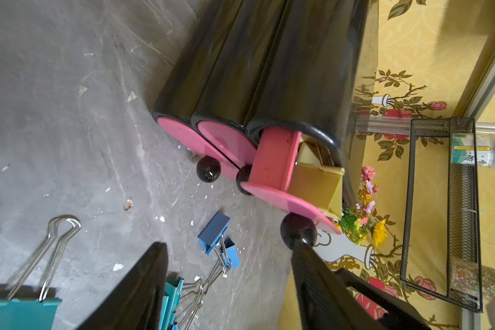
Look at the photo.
Q: What is the Euclidean distance from the gripper fingertips to the teal binder clip at pixel (x=11, y=314)?
A: 17.3 cm
